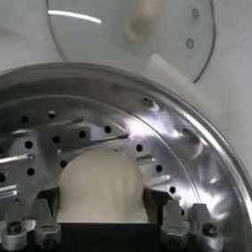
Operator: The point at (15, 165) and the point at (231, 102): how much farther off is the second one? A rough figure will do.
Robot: By about 275 millimeters.
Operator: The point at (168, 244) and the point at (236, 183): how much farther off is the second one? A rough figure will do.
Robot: By about 90 millimeters.
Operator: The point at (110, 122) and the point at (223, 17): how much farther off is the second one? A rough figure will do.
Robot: By about 275 millimeters.
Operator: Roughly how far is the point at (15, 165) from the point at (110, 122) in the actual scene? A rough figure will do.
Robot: It comes to 92 millimeters.
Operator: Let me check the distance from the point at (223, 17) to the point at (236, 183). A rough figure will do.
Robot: About 389 millimeters apart.
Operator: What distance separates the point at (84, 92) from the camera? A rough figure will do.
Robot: I'd say 237 millimeters.
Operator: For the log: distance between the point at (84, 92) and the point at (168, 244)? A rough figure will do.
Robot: Estimated: 133 millimeters.
